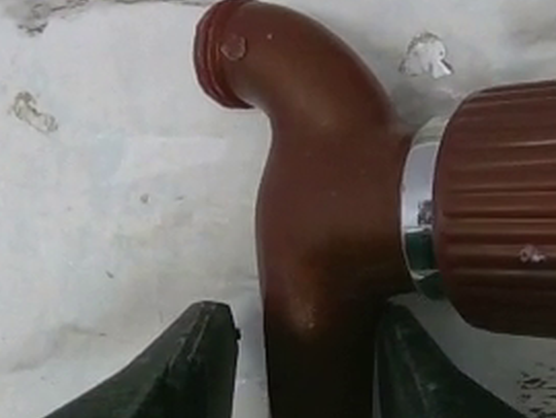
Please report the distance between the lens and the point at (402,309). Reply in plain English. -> Measured from the camera, the point at (402,309) is 136 mm away.
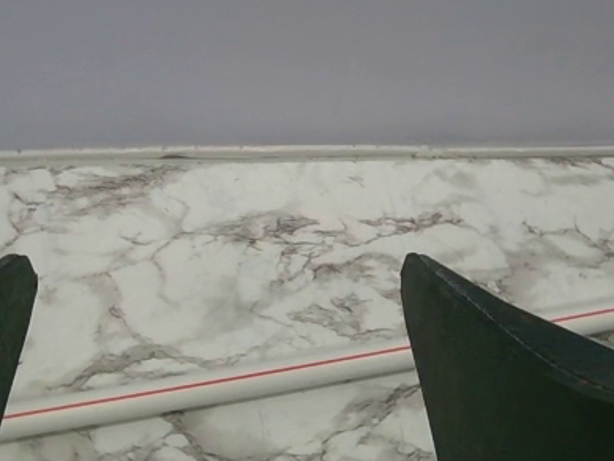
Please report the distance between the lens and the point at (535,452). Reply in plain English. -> Measured from the camera, the point at (535,452) is 86 mm away.
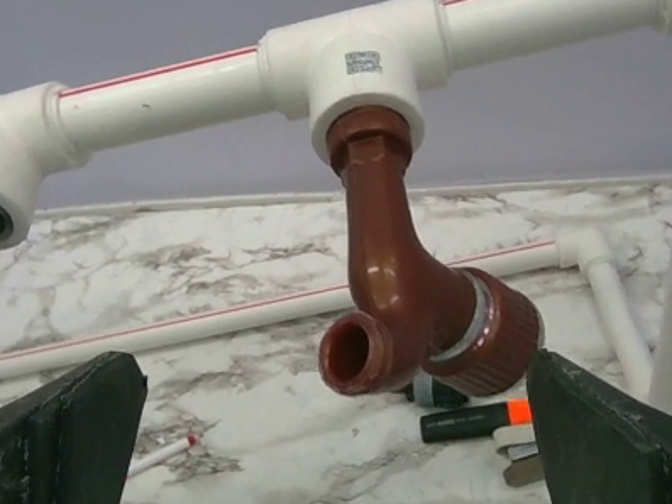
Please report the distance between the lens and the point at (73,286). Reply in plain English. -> Measured from the camera, the point at (73,286) is 785 mm away.
